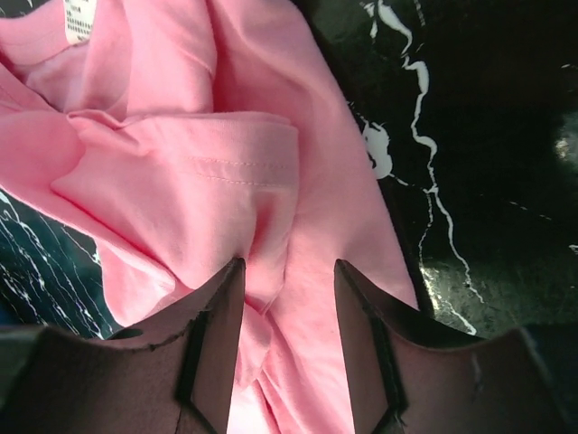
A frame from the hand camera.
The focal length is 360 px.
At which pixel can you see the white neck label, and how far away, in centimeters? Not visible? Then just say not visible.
(79,21), 17 centimeters

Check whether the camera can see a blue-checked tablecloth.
No

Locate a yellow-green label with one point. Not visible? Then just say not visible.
not visible

